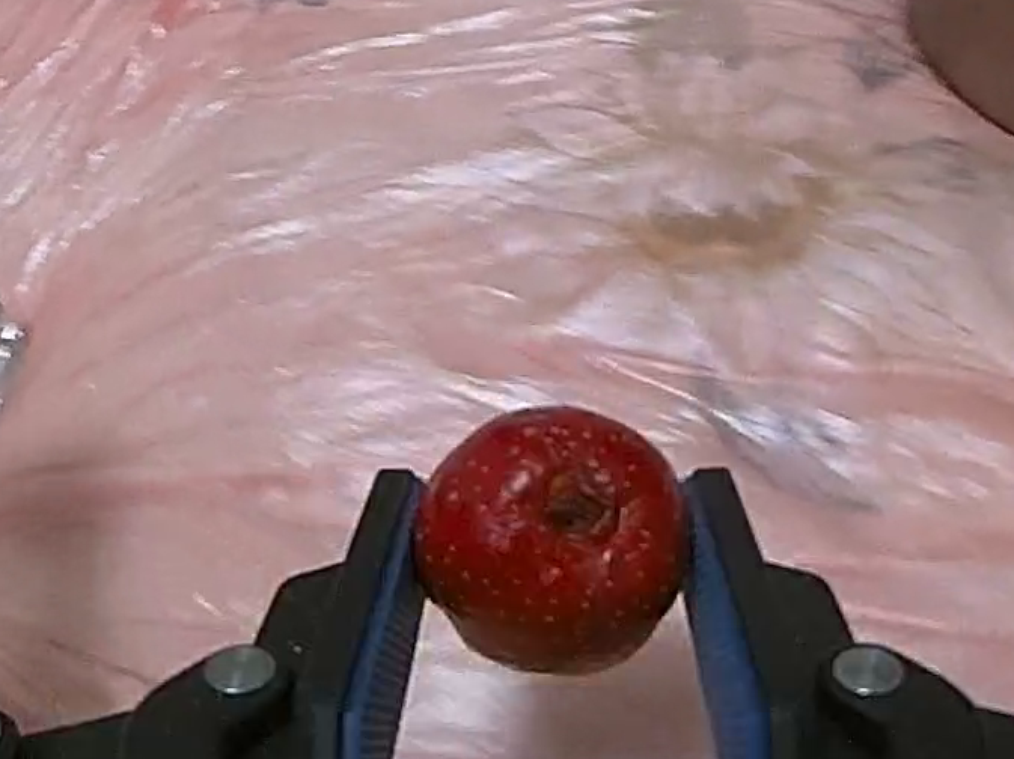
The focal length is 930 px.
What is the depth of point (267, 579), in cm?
18.9
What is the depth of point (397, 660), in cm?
9.3
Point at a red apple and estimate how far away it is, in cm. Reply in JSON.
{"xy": [556, 517], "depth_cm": 9.8}
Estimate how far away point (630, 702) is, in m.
0.160
